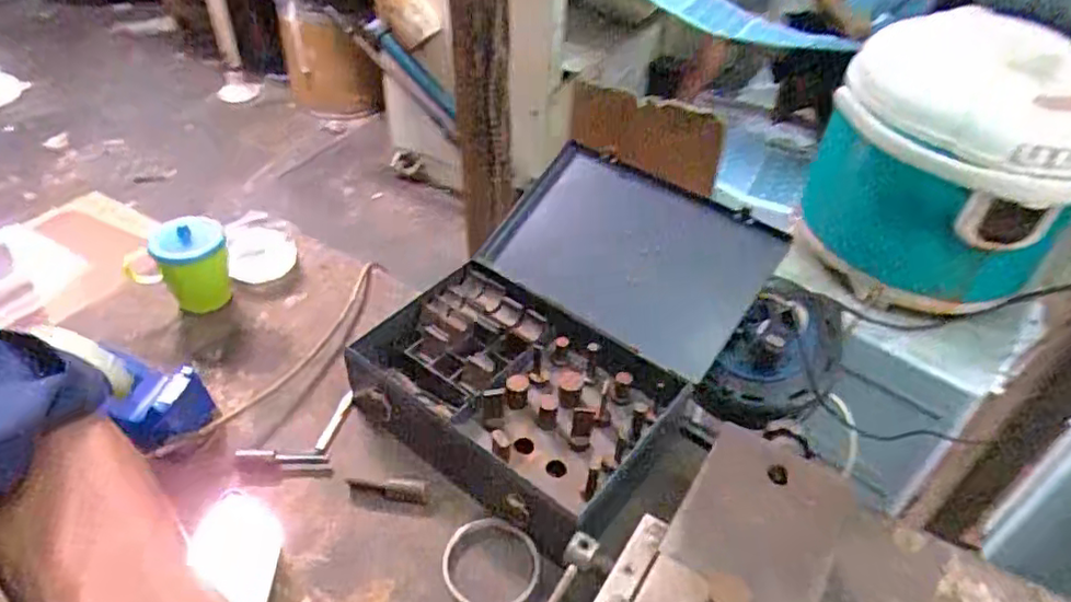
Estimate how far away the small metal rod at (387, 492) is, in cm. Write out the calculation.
Edge pixels: (345, 482), (428, 493)
True size ≈ 7.8 cm
Size in the image = √((428 − 345)² + (493 − 482)²) = 84 px
Focal length ≈ 680 px
Distance = focal length × true size / size in the image = 680 × 7.8 / 84 = 63.1 cm
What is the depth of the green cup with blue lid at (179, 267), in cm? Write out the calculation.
Edge pixels: (123, 265), (228, 265)
True size ≈ 11.9 cm
Size in the image = 228 − 123 = 105 px
Distance = focal length × true size / size in the image = 680 × 11.9 / 105 = 77.1 cm
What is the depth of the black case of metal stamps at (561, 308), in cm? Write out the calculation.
Edge pixels: (707, 198), (476, 501)
True size ≈ 39.1 cm
Size in the image = √((707 − 476)² + (501 − 198)²) = 381 px
Distance = focal length × true size / size in the image = 680 × 39.1 / 381 = 69.8 cm
